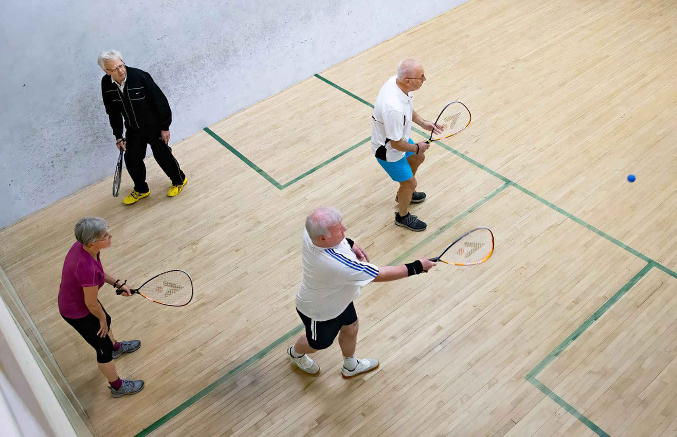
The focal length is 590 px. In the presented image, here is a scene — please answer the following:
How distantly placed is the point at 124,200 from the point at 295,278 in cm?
180

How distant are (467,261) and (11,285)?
3.24m

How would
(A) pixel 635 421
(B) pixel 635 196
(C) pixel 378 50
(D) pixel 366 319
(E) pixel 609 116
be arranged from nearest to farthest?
(A) pixel 635 421, (D) pixel 366 319, (B) pixel 635 196, (E) pixel 609 116, (C) pixel 378 50

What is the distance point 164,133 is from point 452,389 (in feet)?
9.50

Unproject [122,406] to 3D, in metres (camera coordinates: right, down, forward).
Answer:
(-1.27, 1.10, 3.47)

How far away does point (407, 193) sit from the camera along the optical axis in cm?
429

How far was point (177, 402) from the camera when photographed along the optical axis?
3473mm

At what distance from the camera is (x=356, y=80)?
20.5ft

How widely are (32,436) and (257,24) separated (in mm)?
4501

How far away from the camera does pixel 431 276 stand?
4.07m

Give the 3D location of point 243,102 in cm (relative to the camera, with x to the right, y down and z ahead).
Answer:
(-96, -117, 597)

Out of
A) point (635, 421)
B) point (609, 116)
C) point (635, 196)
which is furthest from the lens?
point (609, 116)

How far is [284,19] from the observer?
5.91 meters

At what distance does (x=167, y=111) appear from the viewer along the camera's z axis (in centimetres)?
461

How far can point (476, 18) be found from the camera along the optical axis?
7.15 metres

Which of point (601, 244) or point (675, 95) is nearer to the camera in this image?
point (601, 244)

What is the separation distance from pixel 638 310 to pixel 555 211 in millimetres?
1008

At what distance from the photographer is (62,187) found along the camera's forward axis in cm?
510

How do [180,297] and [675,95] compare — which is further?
[675,95]

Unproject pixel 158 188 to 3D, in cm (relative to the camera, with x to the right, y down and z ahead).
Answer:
(-156, -26, 511)

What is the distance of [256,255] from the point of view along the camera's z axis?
14.3 ft

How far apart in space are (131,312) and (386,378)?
5.91 feet

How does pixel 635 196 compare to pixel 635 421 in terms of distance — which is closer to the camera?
pixel 635 421
